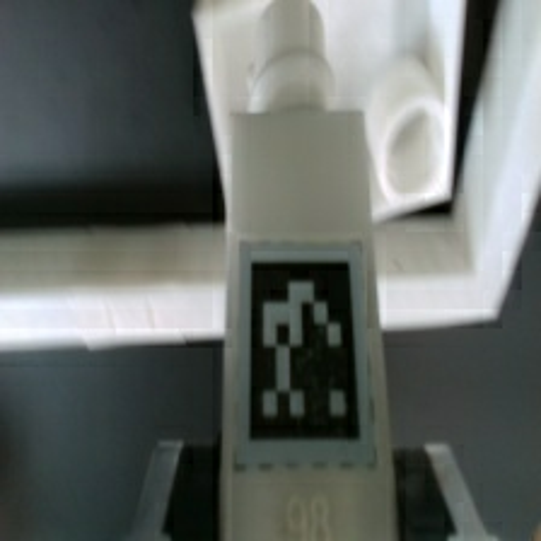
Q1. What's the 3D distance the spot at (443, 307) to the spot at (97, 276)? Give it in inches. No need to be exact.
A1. Around 7 inches.

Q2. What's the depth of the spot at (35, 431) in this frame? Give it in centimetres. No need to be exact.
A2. Maybe 26 centimetres.

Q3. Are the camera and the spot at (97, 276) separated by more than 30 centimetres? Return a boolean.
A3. False

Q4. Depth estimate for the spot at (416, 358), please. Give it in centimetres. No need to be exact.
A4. Depth: 25 centimetres.

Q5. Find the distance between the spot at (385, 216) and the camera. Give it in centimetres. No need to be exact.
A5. It's 21 centimetres away.

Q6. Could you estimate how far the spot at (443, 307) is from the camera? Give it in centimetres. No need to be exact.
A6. Approximately 21 centimetres.

